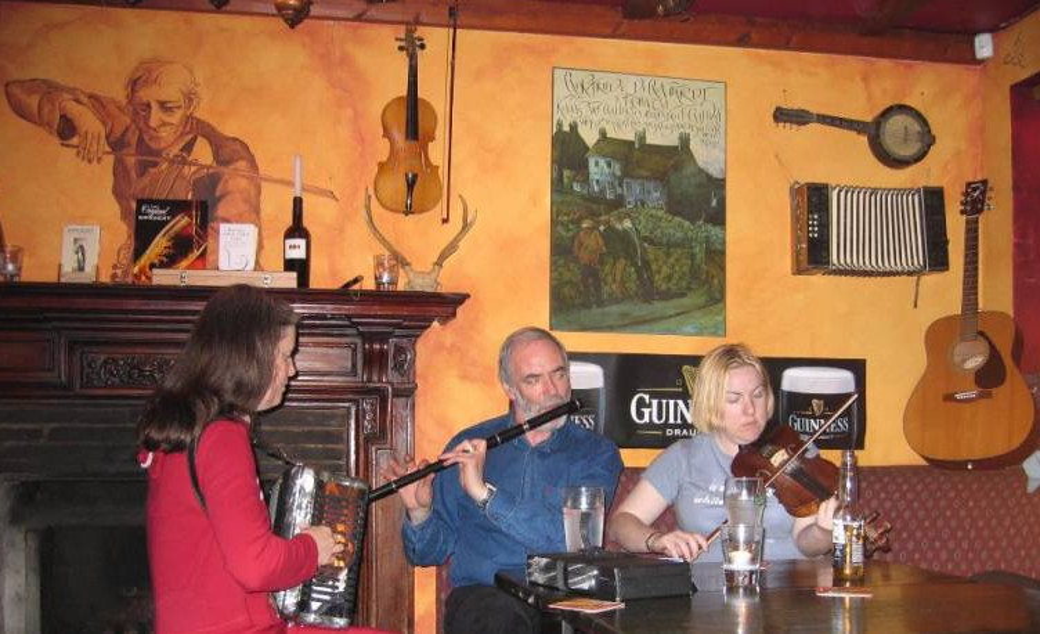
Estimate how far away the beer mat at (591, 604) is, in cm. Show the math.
Endpoints: (547, 605), (624, 605)
True span ≈ 16.1 cm
Span in pixels = 624 − 547 = 77 px
Focal length ≈ 1000 px
Distance = focal length × true span ÷ span in pixels = 1000 × 16.1 ÷ 77 = 209.1 cm
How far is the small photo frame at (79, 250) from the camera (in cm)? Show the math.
Endpoints: (79, 224), (79, 282)
True span ≈ 22.8 cm
Span in pixels = 282 − 224 = 58 px
Distance = focal length × true span ÷ span in pixels = 1000 × 22.8 ÷ 58 = 393.1 cm
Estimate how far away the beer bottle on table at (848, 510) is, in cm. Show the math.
Endpoints: (849, 450), (848, 584)
True span ≈ 33.4 cm
Span in pixels = √((849 − 848)² + (584 − 450)²) = 134 px
Distance = focal length × true span ÷ span in pixels = 1000 × 33.4 ÷ 134 = 249.3 cm
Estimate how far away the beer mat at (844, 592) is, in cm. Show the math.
Endpoints: (814, 591), (872, 592)
True span ≈ 13.1 cm
Span in pixels = √((872 − 814)² + (592 − 591)²) = 58 px
Distance = focal length × true span ÷ span in pixels = 1000 × 13.1 ÷ 58 = 225.9 cm
